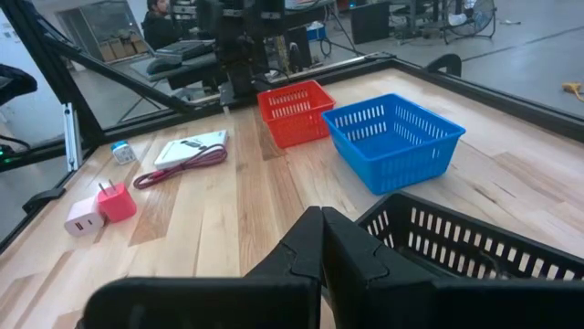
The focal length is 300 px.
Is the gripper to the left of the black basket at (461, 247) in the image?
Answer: yes
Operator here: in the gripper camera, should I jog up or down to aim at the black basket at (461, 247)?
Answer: Down, in the camera frame.
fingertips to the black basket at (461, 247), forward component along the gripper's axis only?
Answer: Something like 3.5 in.
